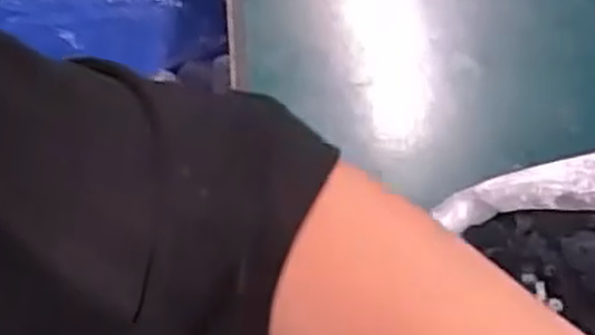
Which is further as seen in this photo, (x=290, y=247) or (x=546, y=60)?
(x=546, y=60)

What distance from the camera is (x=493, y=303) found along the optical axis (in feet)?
0.924

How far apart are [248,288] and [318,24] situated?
0.935 ft

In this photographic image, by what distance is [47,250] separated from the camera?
25.7 centimetres

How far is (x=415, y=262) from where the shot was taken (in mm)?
292

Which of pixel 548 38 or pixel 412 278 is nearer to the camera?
pixel 412 278

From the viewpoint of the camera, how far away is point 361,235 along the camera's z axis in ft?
0.974

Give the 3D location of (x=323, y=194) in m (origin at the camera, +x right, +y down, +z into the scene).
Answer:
(0.009, 0.009, 0.301)

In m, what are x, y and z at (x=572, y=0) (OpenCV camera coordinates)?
(0.178, -0.108, 0.543)

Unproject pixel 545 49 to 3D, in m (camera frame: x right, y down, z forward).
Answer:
(0.153, -0.073, 0.517)

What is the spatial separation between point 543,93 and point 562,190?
6.14 inches

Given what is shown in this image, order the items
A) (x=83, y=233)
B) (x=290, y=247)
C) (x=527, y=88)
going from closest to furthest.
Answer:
1. (x=83, y=233)
2. (x=290, y=247)
3. (x=527, y=88)

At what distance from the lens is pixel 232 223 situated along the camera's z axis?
0.968 ft

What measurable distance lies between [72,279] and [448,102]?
0.298 meters

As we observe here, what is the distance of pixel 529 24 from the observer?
20.81 inches

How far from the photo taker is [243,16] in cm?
56.1

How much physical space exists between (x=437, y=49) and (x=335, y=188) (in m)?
0.245

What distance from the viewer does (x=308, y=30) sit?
54.0 cm

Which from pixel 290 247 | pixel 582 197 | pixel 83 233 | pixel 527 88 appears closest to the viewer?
pixel 83 233

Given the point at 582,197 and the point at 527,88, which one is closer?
the point at 582,197

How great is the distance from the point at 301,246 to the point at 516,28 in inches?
11.51

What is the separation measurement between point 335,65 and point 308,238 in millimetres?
239

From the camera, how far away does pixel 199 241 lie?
0.941 feet
